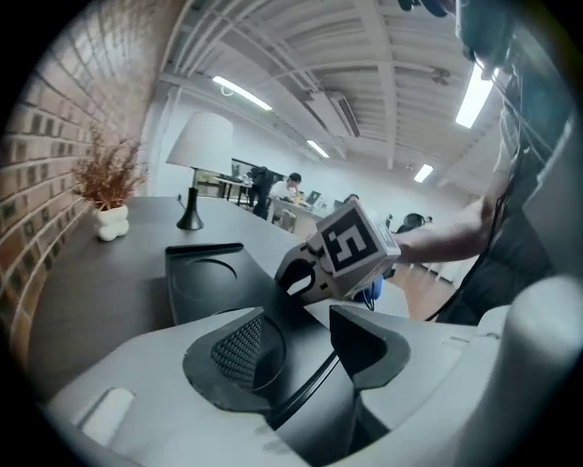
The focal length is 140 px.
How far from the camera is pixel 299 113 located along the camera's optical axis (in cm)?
250.6

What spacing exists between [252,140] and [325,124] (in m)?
1.917

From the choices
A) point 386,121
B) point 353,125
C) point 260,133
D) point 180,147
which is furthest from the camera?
point 260,133

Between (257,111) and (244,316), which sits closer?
(244,316)

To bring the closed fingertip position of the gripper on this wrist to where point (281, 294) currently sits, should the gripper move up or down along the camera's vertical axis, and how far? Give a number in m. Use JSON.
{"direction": "down", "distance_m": 0.033}

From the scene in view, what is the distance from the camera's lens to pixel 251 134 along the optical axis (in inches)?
121.48

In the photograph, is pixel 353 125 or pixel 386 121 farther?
pixel 353 125

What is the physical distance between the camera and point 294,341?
12.5 cm

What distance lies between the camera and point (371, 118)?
81.38 inches

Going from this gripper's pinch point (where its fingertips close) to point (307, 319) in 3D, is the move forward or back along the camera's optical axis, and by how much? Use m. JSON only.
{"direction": "forward", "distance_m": 0.050}

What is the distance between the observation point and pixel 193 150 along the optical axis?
285mm

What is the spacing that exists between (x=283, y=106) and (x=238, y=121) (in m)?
1.196

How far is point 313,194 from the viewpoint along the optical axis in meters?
1.939

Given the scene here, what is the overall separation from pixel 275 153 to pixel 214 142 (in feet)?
13.591

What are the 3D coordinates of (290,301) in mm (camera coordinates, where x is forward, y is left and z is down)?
(183, 6, 94)

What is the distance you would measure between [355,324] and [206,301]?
15.0cm

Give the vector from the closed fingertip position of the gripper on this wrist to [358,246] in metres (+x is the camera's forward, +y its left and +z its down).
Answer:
(0.012, -0.052, -0.042)

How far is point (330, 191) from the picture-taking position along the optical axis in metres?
4.438

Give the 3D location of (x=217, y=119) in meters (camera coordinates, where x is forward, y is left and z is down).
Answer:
(0.297, 0.222, -0.331)

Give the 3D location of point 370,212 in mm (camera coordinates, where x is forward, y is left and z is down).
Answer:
(131, -78, -22)

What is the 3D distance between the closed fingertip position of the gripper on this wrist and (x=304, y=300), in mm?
96

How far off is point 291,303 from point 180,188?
12.108 ft

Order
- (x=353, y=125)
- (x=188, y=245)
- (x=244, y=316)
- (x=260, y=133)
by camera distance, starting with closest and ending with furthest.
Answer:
(x=244, y=316) → (x=188, y=245) → (x=353, y=125) → (x=260, y=133)

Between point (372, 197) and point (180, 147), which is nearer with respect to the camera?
point (180, 147)

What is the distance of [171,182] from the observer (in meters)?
2.338

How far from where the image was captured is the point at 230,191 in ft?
10.328

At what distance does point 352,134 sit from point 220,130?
3442mm
